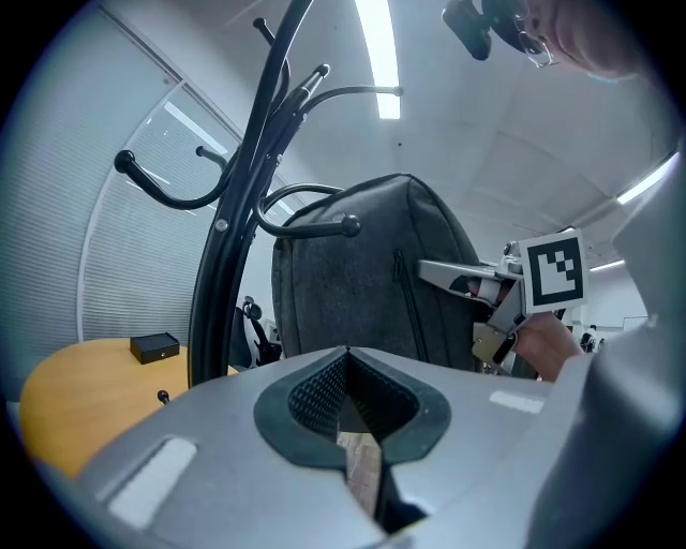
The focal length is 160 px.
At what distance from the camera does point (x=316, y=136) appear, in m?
1.846 metres
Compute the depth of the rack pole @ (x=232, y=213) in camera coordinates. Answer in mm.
126 millimetres
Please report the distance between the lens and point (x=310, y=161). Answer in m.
1.910 metres
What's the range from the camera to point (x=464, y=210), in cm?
283.2 centimetres
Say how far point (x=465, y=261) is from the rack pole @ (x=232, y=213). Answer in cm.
25.0 centimetres
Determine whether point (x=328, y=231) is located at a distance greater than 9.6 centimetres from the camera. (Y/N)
Y
